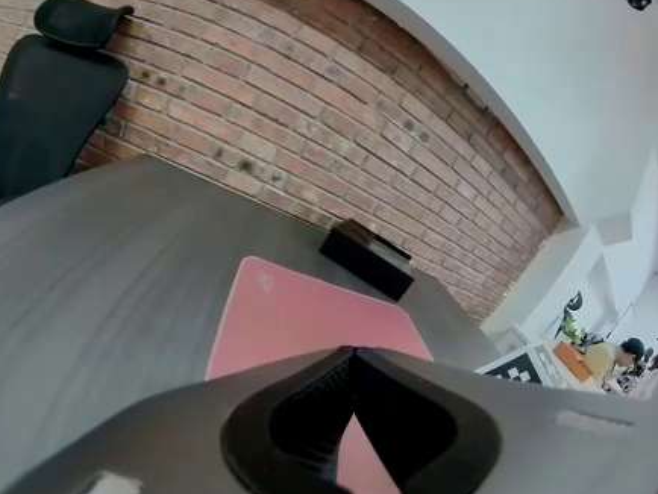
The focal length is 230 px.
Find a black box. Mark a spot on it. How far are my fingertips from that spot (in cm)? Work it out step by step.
Where the fingertips would meet: at (366, 343), depth ≈ 11.0 cm
Black box: at (367, 255), depth ≈ 57.1 cm
Forward = object depth - fingertip depth = 57.1 - 11.0 = 46.1 cm
Right of the fingertips ≈ 3.5 cm
Down from the fingertips ≈ -1.1 cm
Straight-line distance = sqrt(forward^2 + right^2 + down^2) = sqrt(46.1^2 + 3.5^2 + (-1.1)^2) = 46.2 cm
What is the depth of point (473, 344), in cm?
58.2
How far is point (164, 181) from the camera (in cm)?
45.5
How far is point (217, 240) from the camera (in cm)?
39.9
